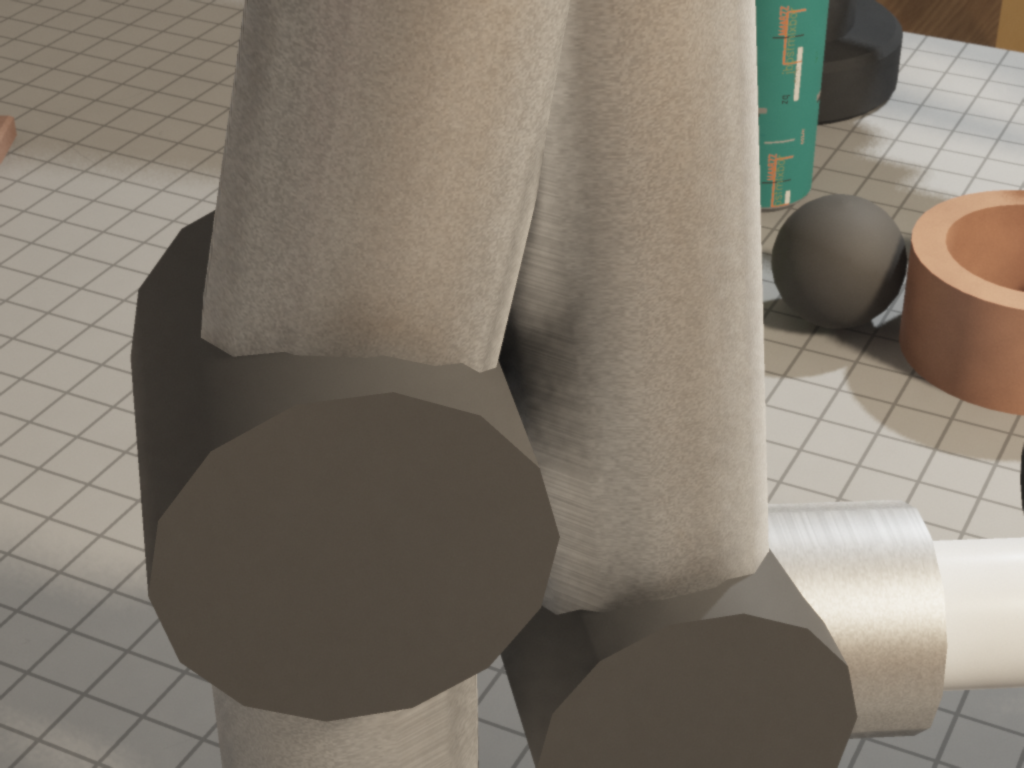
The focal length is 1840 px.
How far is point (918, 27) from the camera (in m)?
2.863
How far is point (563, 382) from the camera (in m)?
0.398
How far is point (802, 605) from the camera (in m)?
0.453
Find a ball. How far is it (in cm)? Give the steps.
Location: (839, 261)
Opposite edges: (772, 272), (905, 250)
Size in pixels = sqrt((905 - 772)^2 + (272 - 250)^2) = 135 px
Physical size ≈ 5.5 cm
Depth = focal length * physical size / size in pixels = 1840 * 5.5 / 135 = 75.0 cm
